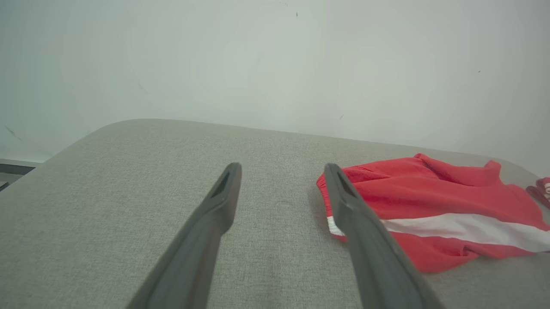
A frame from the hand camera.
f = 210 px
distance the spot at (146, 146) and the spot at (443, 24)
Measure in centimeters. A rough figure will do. Somewhere around 77 centimetres.
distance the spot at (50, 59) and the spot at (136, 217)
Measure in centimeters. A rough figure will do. Somewhere around 66 centimetres.
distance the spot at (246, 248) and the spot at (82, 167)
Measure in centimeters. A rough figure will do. Somewhere around 27 centimetres.
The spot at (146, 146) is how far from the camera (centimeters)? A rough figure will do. About 35 centimetres.
